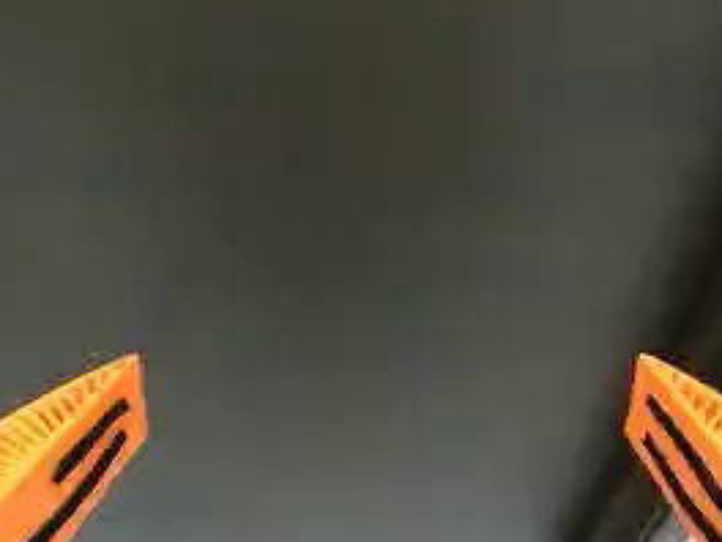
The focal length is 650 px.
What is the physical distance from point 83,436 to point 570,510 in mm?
783

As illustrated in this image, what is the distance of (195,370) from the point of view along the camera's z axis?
62.9cm

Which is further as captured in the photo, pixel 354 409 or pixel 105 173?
pixel 354 409

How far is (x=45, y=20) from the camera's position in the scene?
38.7cm

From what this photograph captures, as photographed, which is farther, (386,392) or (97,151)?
(386,392)

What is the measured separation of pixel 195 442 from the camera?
0.717 meters

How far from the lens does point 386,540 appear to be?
0.884 meters

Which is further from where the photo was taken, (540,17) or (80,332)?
(80,332)

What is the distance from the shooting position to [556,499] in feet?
2.646

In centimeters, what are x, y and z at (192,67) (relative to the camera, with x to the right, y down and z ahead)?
(-10.8, -13.1, 40.9)

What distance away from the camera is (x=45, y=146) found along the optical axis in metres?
0.451

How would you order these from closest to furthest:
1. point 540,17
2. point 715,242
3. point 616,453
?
1. point 540,17
2. point 715,242
3. point 616,453

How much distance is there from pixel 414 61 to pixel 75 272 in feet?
1.074

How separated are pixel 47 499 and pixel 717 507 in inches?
5.67

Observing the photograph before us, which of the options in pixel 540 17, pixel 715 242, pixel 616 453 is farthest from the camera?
pixel 616 453

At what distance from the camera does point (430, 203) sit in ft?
1.605

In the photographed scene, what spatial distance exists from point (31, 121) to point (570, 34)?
35.9cm

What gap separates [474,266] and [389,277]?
7.0 centimetres

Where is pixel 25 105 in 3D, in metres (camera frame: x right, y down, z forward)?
(-0.223, -0.111, 0.428)

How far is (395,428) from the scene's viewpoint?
699 millimetres

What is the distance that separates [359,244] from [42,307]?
0.282 meters

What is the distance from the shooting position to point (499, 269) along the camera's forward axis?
0.538 m

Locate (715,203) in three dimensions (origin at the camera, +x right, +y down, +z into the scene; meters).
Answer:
(0.269, -0.052, 0.488)
